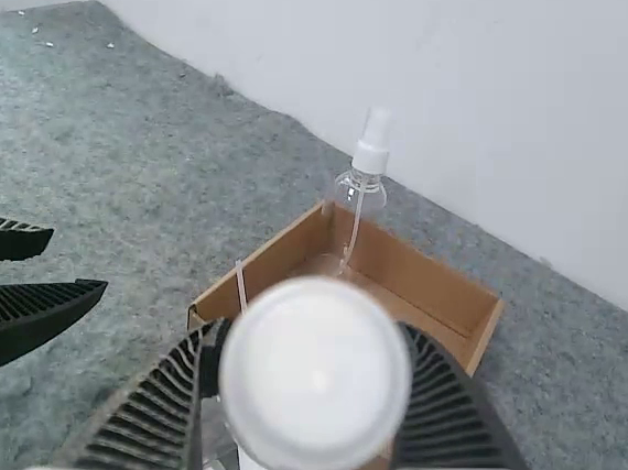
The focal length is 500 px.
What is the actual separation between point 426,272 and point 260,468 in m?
0.188

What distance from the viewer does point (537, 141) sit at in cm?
43.4

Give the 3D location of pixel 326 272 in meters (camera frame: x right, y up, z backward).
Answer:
(0.010, -0.031, -0.406)

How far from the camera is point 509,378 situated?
36.9 cm

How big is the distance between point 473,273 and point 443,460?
0.385m

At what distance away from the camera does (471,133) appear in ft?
1.523

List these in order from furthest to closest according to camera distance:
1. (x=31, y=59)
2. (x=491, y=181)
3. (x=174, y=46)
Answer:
(x=174, y=46), (x=31, y=59), (x=491, y=181)

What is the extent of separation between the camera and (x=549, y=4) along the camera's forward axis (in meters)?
0.382

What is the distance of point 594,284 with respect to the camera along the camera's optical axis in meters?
0.465

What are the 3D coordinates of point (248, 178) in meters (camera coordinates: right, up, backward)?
(-0.063, 0.054, -0.476)

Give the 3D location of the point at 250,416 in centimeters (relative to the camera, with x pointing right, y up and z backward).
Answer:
(-1.1, -3.3, -9.0)

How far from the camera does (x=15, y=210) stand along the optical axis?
38.3 cm

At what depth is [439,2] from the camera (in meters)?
0.427

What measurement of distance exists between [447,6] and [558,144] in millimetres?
151

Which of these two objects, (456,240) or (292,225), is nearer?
(292,225)

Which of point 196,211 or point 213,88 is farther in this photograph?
point 213,88

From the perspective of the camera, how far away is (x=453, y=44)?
437 millimetres

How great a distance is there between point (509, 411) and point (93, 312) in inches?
11.50

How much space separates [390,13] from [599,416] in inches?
14.67

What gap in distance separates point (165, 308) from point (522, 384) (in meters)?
0.264

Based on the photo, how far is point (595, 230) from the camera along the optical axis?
0.441 meters

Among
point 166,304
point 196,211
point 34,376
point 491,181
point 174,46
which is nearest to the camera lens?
point 34,376

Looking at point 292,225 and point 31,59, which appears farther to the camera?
point 31,59
